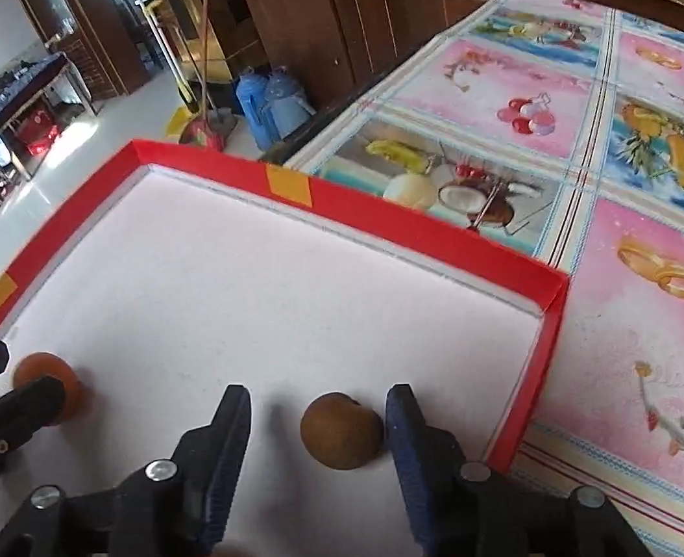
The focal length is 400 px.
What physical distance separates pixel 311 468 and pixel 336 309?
6.2 cm

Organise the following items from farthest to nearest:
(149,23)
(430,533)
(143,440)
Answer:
(149,23)
(143,440)
(430,533)

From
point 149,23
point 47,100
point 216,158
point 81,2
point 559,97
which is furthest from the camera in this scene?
point 47,100

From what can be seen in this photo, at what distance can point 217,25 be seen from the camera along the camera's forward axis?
157.9 centimetres

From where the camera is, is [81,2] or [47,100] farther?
[47,100]

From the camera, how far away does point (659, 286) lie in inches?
5.55

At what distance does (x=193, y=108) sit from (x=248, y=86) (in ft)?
2.435

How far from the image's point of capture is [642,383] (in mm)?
120

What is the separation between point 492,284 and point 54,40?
15.490 feet

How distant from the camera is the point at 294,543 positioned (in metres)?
0.108

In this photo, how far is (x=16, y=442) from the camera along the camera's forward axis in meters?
0.094

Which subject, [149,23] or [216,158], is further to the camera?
[149,23]

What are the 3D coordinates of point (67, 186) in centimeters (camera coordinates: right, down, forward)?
(-176.2, -61.8, 209.4)

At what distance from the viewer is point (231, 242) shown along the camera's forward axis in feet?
0.617

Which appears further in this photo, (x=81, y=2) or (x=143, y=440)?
(x=81, y=2)

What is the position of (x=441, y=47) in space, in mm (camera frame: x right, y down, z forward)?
(87, -197, 293)

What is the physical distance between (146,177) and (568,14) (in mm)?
461

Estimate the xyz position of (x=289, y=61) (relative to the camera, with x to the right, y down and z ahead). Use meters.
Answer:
(-0.197, -0.877, 1.435)

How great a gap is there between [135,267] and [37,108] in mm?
4162

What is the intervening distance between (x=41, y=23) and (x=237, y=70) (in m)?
3.396

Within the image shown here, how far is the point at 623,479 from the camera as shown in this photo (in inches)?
4.00

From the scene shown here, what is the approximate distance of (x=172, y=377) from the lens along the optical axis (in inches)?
5.88

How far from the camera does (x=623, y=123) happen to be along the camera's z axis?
213 millimetres
